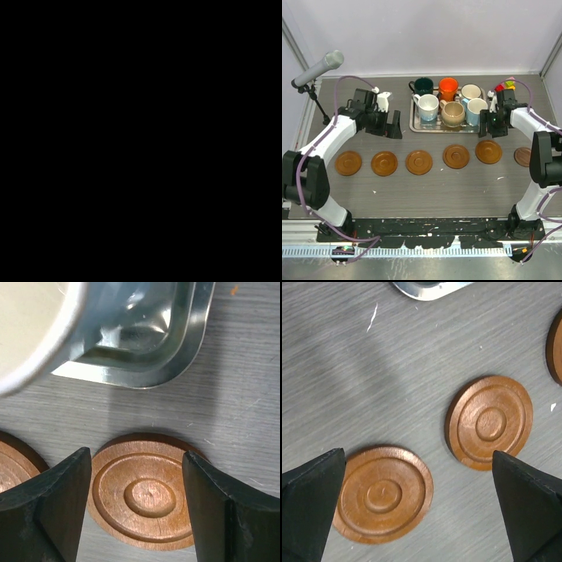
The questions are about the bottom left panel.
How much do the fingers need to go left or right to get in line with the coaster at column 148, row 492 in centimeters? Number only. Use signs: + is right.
0.9

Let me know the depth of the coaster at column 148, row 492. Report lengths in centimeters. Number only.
19.6

